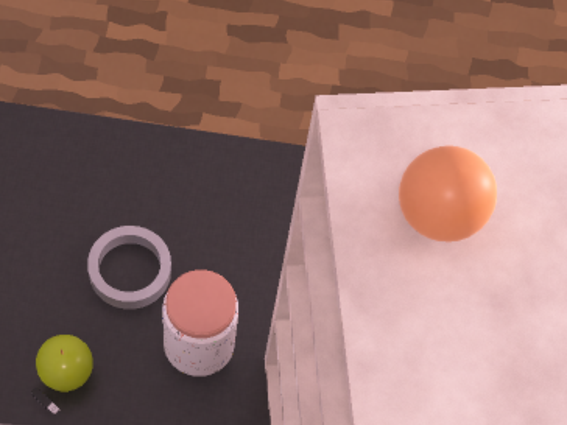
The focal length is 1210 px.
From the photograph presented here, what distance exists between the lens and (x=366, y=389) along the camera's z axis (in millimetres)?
819

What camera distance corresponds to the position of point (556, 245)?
0.880 m

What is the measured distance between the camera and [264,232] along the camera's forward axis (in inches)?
59.36

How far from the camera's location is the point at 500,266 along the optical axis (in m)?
0.869

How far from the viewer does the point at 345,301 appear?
84.7 cm

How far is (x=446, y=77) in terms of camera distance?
2557 millimetres

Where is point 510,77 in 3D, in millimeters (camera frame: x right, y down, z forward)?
(466, -279, 2569)

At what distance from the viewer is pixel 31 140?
1.541 meters

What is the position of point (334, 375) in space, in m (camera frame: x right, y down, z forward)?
(0.040, 0.131, 0.970)

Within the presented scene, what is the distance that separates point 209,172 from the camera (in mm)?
1541
